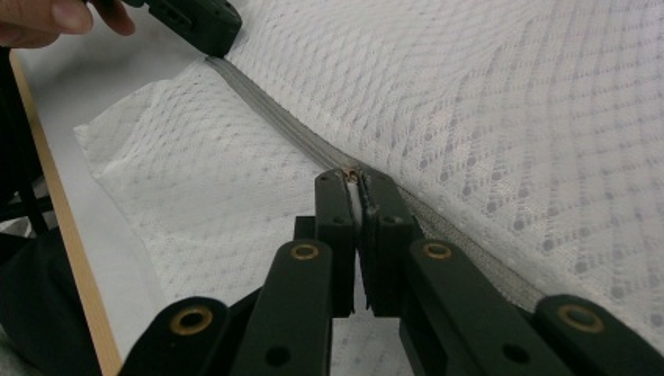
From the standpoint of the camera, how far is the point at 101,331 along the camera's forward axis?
0.157m

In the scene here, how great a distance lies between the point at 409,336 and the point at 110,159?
0.181m

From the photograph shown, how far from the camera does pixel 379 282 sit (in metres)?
0.076

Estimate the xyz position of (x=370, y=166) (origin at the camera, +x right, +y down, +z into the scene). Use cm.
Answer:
(1.3, -0.7, 11.7)

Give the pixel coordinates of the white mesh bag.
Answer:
[484,126]

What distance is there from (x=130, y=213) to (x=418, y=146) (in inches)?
5.51

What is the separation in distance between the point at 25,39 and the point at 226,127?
0.450ft

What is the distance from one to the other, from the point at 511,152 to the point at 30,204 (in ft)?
1.424

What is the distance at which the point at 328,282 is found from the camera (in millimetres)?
61

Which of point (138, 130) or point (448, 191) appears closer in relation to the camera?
point (448, 191)

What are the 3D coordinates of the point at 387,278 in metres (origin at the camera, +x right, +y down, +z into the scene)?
(0.012, 0.020, 0.075)

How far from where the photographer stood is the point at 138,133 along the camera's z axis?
0.590ft

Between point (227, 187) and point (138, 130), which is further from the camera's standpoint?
point (138, 130)

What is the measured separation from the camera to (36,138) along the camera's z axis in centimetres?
24.3

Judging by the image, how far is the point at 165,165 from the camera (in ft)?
0.541

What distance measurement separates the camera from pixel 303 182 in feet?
0.417

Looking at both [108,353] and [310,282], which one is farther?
[108,353]

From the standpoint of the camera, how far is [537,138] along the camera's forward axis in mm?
110
